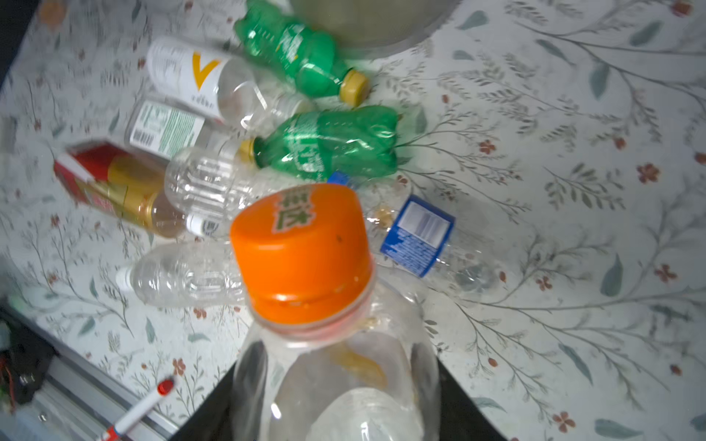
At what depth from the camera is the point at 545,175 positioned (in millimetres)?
230

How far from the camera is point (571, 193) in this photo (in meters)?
0.224

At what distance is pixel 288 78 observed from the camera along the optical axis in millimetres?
258

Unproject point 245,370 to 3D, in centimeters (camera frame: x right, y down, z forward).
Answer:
(-2.9, 4.4, 7.4)

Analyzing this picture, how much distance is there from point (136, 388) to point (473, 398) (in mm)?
369

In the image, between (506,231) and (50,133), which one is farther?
(50,133)

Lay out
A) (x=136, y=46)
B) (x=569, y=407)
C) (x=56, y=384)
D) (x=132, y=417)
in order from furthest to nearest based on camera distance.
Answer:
(x=136, y=46)
(x=56, y=384)
(x=132, y=417)
(x=569, y=407)

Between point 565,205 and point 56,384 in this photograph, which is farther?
point 56,384

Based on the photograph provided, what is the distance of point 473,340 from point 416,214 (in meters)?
0.126

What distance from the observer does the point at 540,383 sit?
0.209 m

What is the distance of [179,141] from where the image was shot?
0.280 metres

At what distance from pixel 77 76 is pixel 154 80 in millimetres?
250

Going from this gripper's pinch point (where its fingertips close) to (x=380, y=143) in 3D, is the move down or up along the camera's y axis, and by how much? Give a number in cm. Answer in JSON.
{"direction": "up", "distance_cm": 10.9}

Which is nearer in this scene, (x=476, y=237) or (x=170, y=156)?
(x=476, y=237)

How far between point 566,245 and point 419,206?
141mm

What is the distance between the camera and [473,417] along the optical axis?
0.060 metres

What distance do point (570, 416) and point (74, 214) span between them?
611 mm

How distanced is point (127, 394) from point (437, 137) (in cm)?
45.1

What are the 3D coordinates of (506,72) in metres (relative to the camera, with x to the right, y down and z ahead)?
(0.169, -0.136, 0.251)

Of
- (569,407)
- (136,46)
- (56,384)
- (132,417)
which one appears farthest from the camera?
(136,46)

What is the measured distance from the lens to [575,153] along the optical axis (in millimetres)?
228

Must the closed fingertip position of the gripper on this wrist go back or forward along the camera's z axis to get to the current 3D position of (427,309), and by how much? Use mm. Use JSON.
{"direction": "forward", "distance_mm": 142}

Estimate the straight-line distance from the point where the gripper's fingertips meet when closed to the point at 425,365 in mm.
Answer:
32

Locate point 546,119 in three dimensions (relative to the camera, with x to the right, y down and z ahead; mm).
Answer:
(198, -86, 237)

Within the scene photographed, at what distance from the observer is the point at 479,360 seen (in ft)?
0.725

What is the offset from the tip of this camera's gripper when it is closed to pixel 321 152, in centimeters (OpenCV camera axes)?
(-1.6, -10.5, 13.3)

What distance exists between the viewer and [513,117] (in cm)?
24.4
